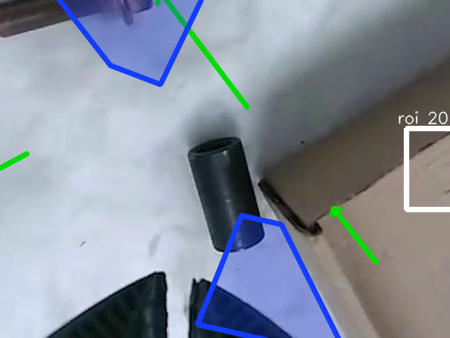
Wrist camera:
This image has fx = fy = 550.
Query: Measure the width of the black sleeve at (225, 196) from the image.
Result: 1.7 centimetres
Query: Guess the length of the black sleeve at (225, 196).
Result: 3.6 centimetres
